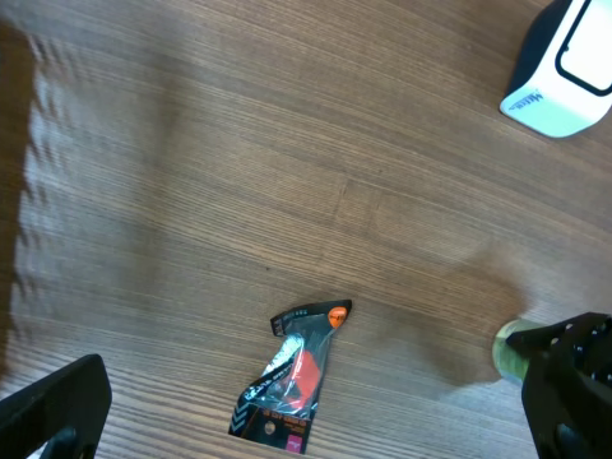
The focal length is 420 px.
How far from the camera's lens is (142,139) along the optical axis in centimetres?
35.9

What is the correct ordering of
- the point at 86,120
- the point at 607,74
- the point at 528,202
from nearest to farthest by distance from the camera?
1. the point at 86,120
2. the point at 607,74
3. the point at 528,202

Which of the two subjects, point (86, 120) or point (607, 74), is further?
point (607, 74)

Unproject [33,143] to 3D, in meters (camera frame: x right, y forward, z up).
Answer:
(-0.222, 0.341, 0.070)

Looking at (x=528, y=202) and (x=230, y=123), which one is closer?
(x=230, y=123)

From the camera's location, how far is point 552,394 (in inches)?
3.25

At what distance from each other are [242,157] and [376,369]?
9.30 inches

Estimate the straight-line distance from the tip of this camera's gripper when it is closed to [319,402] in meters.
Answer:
0.31

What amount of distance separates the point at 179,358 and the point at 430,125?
32.5 centimetres

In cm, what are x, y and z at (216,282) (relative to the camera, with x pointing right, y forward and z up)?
(-7.9, 36.7, -4.7)

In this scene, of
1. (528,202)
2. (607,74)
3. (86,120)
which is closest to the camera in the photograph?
(86,120)

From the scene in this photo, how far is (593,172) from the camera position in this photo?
0.46 m

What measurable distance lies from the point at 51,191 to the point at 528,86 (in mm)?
436

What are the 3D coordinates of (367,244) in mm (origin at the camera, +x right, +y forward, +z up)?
(60, 398, -14)

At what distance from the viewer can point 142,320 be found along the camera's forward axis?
354 millimetres

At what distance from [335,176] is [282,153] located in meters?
0.06

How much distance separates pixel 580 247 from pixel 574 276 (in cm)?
3.3

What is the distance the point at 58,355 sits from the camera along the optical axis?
0.34 metres

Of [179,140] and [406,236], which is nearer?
[179,140]

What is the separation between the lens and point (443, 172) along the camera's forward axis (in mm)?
417

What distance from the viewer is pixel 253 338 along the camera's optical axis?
0.37 meters

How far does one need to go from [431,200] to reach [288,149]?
0.15m

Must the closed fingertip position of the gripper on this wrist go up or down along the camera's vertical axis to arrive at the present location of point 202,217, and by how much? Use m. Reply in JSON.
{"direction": "up", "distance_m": 0.045}

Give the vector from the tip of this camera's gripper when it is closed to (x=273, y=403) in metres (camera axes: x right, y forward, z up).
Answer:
(-0.030, 0.258, -0.115)

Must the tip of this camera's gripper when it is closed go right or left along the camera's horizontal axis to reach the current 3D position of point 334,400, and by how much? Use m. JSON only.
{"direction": "right", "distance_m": 0.025}

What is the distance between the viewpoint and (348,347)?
391mm

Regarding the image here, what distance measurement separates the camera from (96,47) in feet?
1.16
